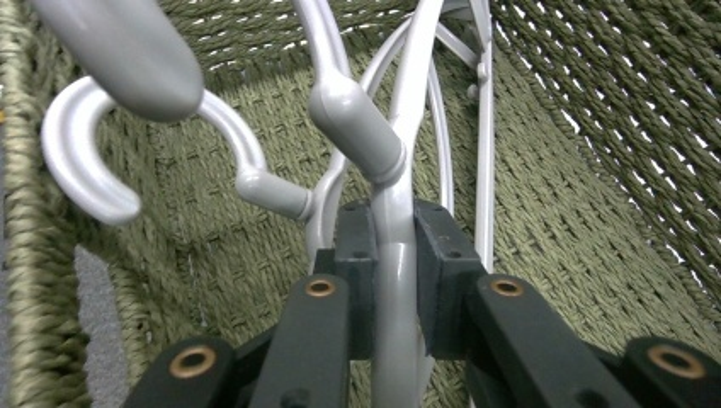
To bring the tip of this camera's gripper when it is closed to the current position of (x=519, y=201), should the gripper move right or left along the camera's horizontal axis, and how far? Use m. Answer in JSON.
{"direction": "right", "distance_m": 0.083}

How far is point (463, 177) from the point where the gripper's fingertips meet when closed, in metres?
0.12

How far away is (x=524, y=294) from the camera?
0.07 m

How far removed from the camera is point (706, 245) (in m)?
0.19

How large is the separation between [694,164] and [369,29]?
206 millimetres

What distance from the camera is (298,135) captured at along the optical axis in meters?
0.23

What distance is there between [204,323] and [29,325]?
0.420 ft

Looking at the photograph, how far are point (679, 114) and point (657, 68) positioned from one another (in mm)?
25

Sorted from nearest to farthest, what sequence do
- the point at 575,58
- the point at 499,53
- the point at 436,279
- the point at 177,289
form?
the point at 436,279
the point at 177,289
the point at 575,58
the point at 499,53

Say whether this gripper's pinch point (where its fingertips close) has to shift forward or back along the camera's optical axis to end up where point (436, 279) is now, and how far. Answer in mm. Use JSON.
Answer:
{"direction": "back", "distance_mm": 35}

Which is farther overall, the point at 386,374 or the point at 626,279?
the point at 626,279

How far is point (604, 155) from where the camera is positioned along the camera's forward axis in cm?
22.3

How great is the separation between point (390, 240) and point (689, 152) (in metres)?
0.18

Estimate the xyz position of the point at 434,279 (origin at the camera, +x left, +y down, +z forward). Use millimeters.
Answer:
(-16, 16, 79)

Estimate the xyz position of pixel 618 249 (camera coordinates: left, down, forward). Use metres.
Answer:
(-0.143, 0.025, 0.203)

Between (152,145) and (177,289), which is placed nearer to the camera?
(177,289)

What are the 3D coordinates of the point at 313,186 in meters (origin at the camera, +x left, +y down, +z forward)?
(0.027, -0.010, 0.214)

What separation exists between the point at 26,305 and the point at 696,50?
245 millimetres

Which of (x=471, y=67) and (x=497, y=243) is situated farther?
(x=471, y=67)

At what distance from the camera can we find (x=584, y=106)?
224 mm

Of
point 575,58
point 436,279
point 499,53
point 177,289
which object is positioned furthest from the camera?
point 499,53

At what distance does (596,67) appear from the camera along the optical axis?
0.21 metres

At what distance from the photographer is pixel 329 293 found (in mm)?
69

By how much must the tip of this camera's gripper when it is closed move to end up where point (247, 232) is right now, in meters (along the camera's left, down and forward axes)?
(0.072, 0.008, 0.090)

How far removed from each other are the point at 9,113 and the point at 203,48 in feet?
0.55

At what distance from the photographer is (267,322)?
0.601 ft

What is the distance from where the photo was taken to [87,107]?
0.280ft
